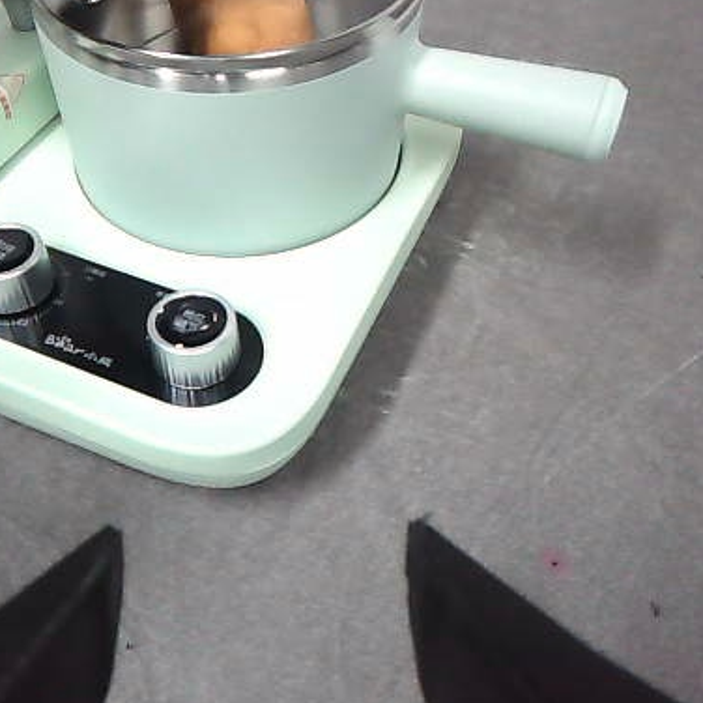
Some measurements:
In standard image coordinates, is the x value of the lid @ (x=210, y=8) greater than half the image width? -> no
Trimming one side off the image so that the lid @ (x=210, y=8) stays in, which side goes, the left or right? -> right
